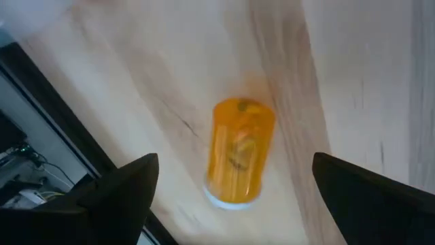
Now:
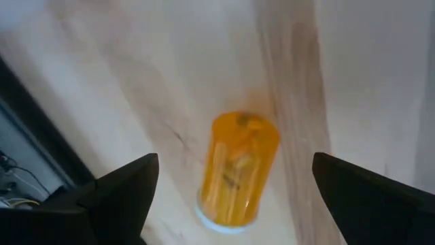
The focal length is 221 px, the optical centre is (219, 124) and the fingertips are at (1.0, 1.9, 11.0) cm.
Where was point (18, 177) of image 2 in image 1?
[48, 171]
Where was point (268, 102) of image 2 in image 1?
[266, 89]
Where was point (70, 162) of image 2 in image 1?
[94, 153]
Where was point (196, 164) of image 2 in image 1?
[204, 149]
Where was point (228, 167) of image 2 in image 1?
[231, 149]
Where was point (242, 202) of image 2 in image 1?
[245, 181]
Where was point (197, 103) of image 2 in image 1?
[201, 92]
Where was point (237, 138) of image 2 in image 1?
[237, 122]
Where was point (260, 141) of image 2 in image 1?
[259, 124]
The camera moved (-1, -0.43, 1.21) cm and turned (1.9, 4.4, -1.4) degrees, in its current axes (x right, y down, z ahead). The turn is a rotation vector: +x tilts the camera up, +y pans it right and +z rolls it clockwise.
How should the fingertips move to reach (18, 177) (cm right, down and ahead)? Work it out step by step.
In image 1: (48, 171)
Lens distortion: small
Corrected for the turn = (48, 171) rotated by (-1.9, -4.4, 1.4) degrees = (16, 177)
Shift in x = 16 - 18 = -2 px, too small to triangulate
Depth by eye ≈ 23.9 cm
Right of the camera ≈ -22.0 cm
Down from the camera ≈ 5.8 cm
From the fingertips = (right, down, depth) - fingertips = (-22.0, 5.8, 23.9) - (1.0, 1.9, 11.0) = (-23.0, 3.9, 12.9) cm
If I closed now, would that point be between the fingertips? no
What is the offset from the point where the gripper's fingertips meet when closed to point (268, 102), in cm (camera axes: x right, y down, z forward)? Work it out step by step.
In image 1: (266, 89)
Lens distortion: small
Corrected for the turn = (266, 89) rotated by (-1.9, -4.4, 1.4) degrees = (249, 98)
Shift in x = 249 - 268 = -19 px
Pixels from centre = 249 - 219 = 30 px
Depth = (focal length * move right - pixels from centre * move ahead) / shift = (221 * (-1) - 30 * 1.21) / (-19) = (-221 - 36.3) / (-19) = -257.3 / (-19) = 13.5 cm
Right of the camera = (x - centre x) * depth / focal length = (268 - 219) * 13.5 / 221 = 3.0 cm
Down from the camera = (y - centre y) * depth / focal length = (102 - 124) * 13.5 / 221 = -1.3 cm
From the fingertips = (right, down, depth) - fingertips = (3.0, -1.3, 13.5) - (1.0, 1.9, 11.0) = (2.0, -3.2, 2.5) cm
If I closed now, would that point be between the fingertips? no
